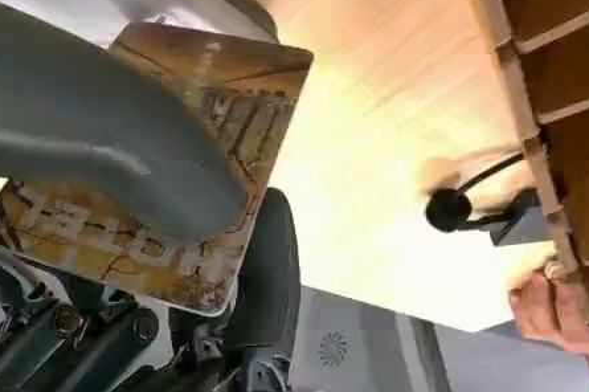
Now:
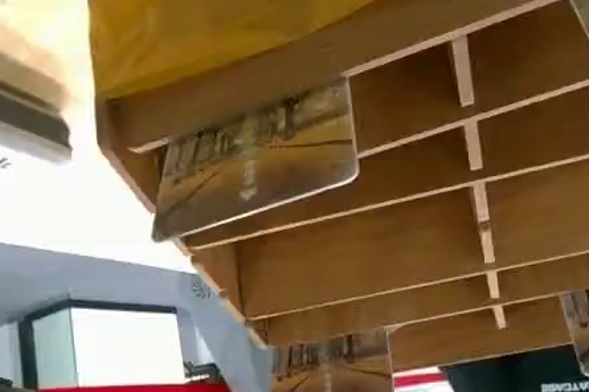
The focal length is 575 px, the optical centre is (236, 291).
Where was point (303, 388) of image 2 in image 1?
out of view
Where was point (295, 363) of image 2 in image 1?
out of view
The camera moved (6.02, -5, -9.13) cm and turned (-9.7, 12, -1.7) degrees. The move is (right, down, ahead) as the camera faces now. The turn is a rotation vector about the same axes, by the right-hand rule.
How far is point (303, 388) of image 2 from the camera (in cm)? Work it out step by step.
Same point in image 1: out of view, so can't triangulate
Estimated depth ≈ 28.0 cm
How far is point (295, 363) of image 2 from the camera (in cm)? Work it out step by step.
Same point in image 1: out of view, so can't triangulate
Estimated depth ≈ 28.8 cm
